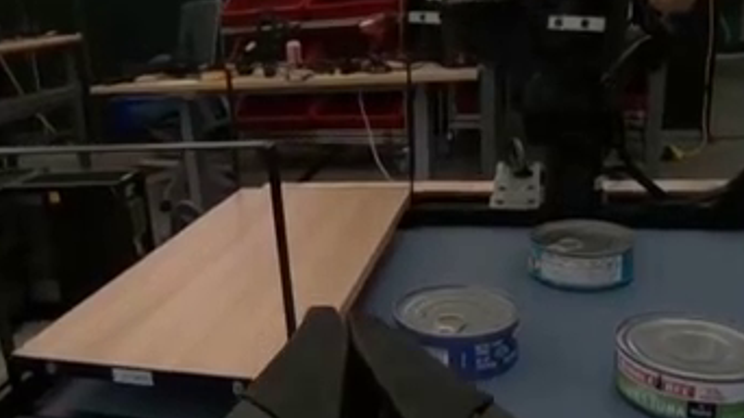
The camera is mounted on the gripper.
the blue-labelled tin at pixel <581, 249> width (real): 77 mm
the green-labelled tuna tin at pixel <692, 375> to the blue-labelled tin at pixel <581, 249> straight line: 199 mm
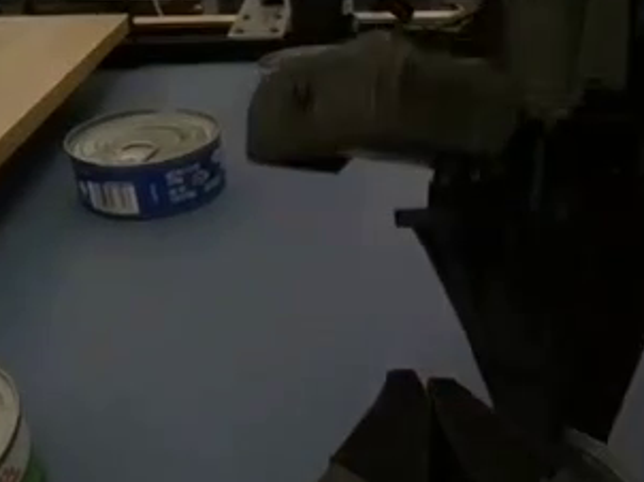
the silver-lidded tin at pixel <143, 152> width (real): 76 mm
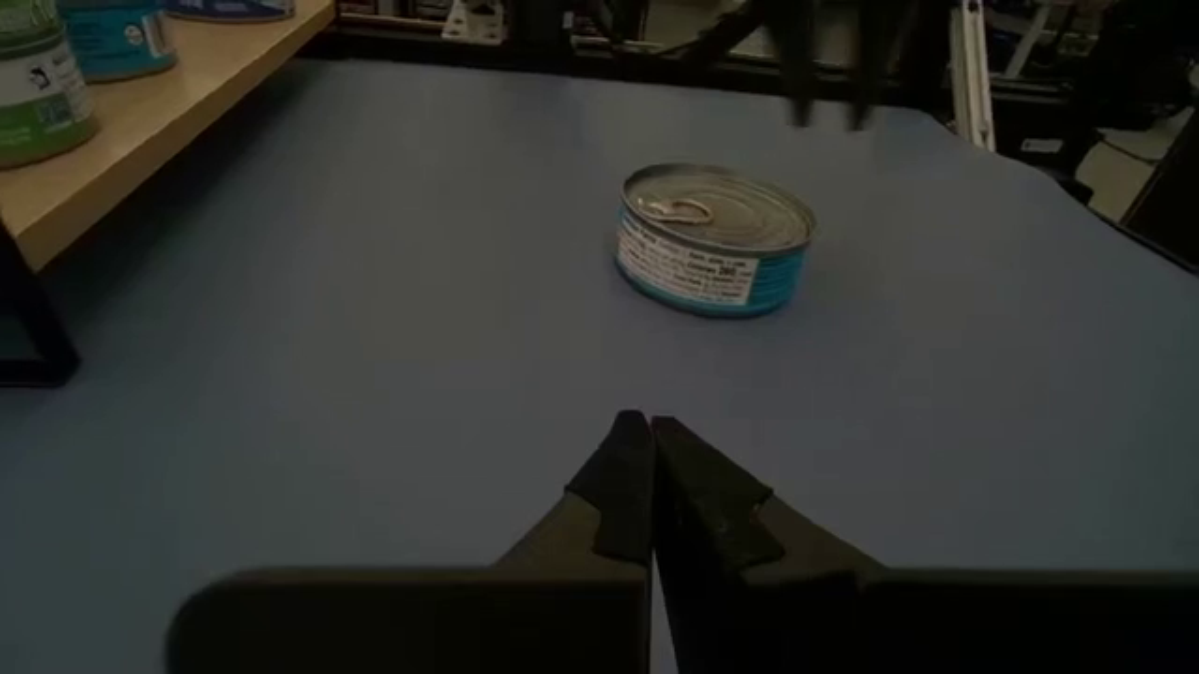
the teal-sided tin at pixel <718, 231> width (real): 78 mm
